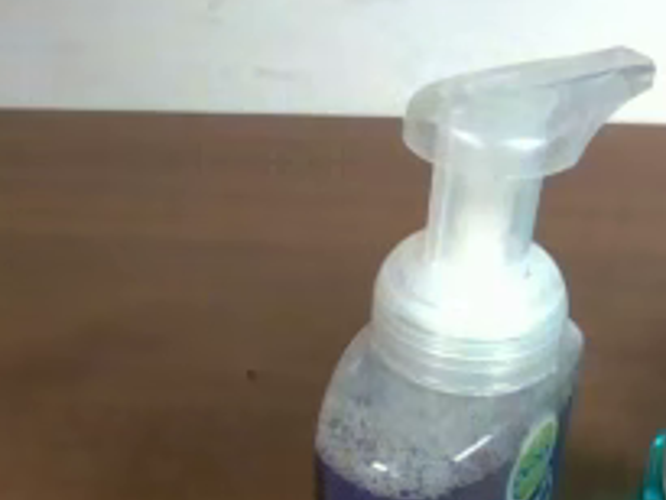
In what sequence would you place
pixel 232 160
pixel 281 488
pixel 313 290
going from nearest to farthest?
1. pixel 281 488
2. pixel 313 290
3. pixel 232 160

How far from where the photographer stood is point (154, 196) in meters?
0.534

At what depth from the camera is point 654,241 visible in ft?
1.647

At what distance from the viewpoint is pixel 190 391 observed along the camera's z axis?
392 millimetres

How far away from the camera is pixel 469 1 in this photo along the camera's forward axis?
1.972 ft

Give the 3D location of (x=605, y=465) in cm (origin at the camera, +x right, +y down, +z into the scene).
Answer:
(9.3, 7.4, 36.2)

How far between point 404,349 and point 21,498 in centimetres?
17.7

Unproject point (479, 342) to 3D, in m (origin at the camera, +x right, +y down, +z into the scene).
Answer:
(0.030, 0.019, 0.218)

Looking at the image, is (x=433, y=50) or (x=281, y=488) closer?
(x=281, y=488)

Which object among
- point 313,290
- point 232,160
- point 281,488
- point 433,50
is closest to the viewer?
point 281,488

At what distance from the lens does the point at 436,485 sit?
222mm

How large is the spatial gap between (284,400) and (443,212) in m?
0.189

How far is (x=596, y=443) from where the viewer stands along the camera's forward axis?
0.372m

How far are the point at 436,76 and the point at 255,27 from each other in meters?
0.107

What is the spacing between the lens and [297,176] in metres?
0.555

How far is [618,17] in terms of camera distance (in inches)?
23.72

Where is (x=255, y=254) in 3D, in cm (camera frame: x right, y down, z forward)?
(-3.6, 0.3, 48.3)

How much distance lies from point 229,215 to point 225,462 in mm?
184

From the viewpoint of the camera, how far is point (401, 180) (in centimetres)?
55.3

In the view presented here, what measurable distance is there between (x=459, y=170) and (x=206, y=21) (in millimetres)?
427

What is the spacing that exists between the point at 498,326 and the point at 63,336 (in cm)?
25.1

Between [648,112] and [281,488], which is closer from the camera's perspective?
[281,488]
